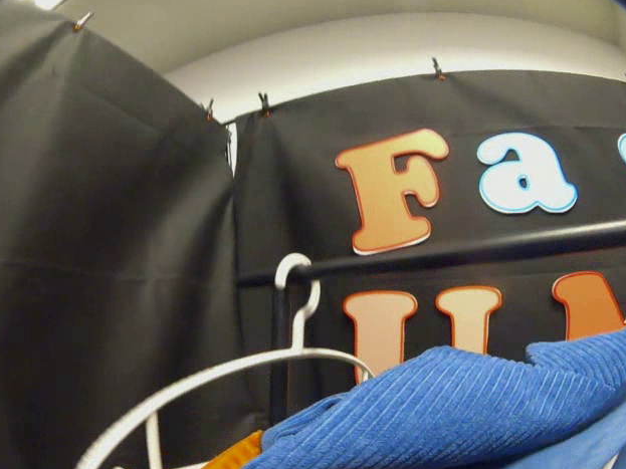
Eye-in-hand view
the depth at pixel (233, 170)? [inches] It's roughly 37.6 inches from the lens.
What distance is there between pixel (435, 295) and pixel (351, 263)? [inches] 17.0 inches
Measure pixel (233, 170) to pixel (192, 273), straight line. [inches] roughly 16.8 inches
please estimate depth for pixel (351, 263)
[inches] Estimated at 9.4 inches.
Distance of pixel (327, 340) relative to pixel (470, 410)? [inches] About 25.1 inches.
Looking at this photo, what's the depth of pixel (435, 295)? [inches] I'd estimate 23.5 inches.
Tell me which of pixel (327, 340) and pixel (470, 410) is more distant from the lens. It's pixel (327, 340).
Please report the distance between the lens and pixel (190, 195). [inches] The camera is 29.5 inches from pixel (190, 195).
